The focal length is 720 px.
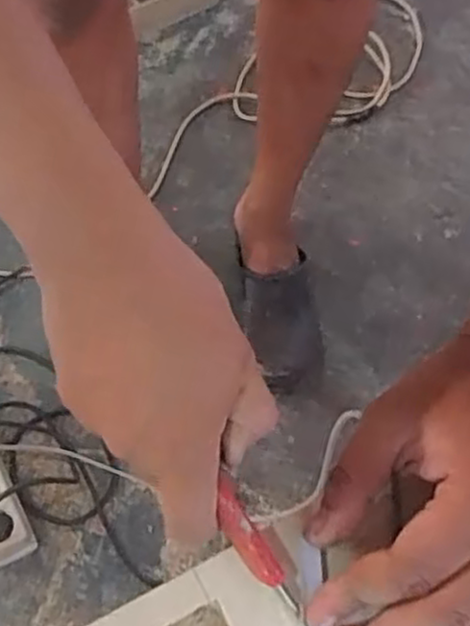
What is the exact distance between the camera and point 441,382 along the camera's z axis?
0.337 m

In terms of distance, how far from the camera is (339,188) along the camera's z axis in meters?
1.165

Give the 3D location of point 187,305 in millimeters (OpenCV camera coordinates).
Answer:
(-21, -3, 306)

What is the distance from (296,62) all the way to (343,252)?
40.2cm

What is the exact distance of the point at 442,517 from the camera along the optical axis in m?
0.311

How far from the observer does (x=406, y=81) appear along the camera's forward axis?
130.4cm

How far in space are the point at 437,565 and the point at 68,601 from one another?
0.654 m

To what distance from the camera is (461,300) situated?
42.87 inches

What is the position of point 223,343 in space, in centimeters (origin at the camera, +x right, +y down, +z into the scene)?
(-0.6, 1.3, 31.4)

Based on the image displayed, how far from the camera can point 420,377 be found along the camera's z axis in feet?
1.136

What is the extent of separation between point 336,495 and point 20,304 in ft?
2.582

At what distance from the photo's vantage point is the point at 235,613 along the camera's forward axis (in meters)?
0.337

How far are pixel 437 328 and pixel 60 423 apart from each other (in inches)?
21.35

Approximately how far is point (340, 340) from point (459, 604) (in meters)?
0.771

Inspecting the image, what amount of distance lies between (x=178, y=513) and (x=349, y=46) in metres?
0.585

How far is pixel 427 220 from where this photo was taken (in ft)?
3.777

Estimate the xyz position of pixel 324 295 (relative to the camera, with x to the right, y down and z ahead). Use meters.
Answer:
(0.125, -0.027, 1.100)

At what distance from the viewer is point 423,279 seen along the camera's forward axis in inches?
43.33
